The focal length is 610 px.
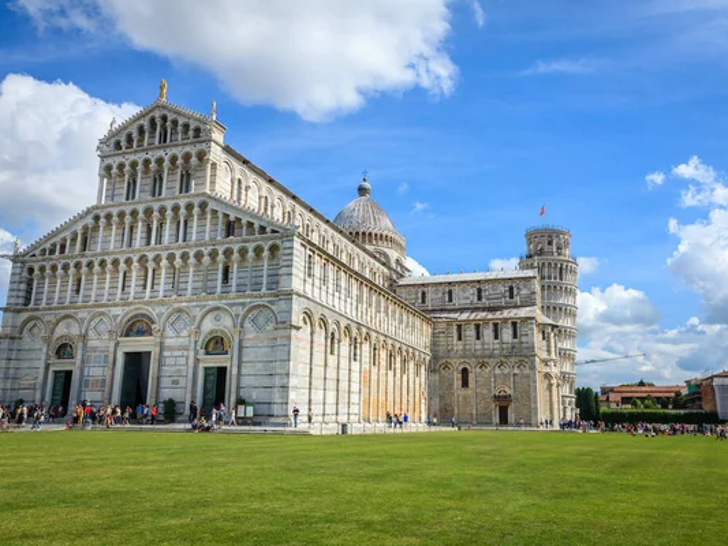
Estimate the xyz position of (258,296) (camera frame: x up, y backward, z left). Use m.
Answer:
(-1.42, -36.47, 6.21)

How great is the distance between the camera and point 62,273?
42.5 m

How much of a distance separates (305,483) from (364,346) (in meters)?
35.7

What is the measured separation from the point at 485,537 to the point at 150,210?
38.0 metres

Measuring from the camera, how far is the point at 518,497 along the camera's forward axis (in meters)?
10.3

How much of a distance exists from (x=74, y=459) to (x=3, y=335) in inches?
1279

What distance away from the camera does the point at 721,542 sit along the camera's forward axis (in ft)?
24.3

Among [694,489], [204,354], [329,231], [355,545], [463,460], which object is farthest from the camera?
[329,231]

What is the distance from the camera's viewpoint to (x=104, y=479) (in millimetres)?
11232

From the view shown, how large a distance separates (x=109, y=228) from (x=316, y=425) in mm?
19962

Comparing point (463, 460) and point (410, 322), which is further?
point (410, 322)

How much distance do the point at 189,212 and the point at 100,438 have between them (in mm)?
19387

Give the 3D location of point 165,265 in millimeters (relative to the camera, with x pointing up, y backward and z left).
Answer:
(481, -39844, 12751)

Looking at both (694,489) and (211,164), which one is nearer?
(694,489)

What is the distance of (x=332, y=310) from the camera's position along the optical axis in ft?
134

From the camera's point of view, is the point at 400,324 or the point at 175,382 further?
the point at 400,324

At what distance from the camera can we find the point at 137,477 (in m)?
11.7

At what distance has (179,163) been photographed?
4065cm

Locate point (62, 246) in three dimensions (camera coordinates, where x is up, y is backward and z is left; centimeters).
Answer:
(188, -4376, 2128)

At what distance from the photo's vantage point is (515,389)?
203 ft

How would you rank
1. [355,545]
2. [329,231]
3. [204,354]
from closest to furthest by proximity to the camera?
[355,545]
[204,354]
[329,231]

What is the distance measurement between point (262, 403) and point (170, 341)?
7906 millimetres

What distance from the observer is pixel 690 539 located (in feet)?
24.5
